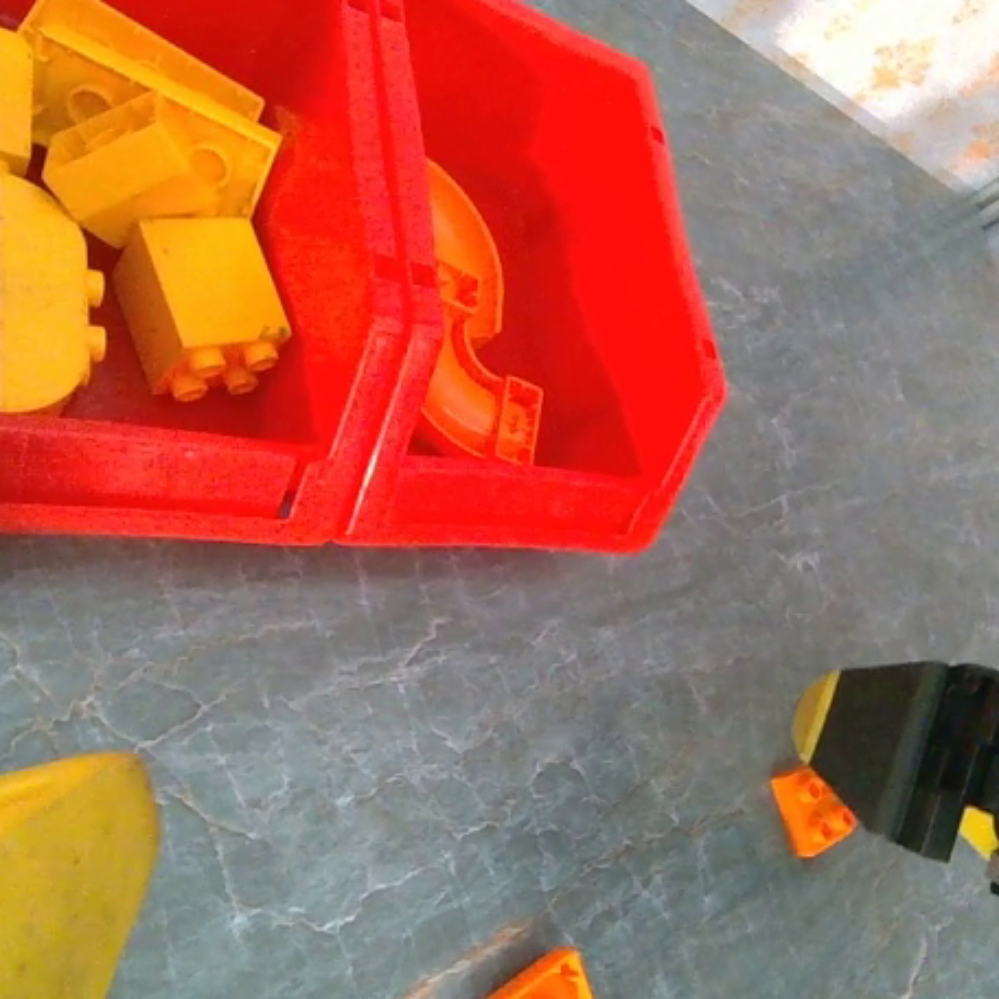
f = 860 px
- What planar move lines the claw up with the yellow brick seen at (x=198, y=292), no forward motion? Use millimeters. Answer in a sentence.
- 101 mm left and 16 mm up should do it.
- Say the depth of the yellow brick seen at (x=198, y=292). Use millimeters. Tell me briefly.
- Close to 231 mm.
